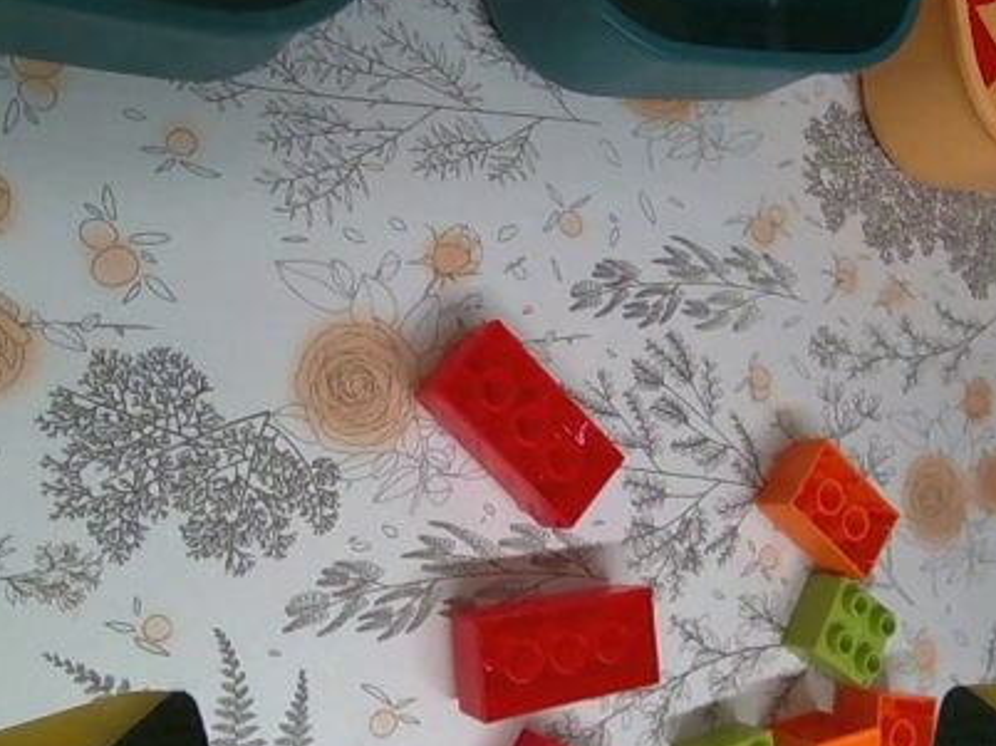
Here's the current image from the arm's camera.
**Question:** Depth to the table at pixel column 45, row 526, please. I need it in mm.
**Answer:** Approx. 256 millimeters.

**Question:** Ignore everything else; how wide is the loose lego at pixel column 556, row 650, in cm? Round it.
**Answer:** Approx. 3 centimeters.

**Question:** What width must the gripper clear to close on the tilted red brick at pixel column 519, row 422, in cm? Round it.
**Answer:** Approx. 4 centimeters.

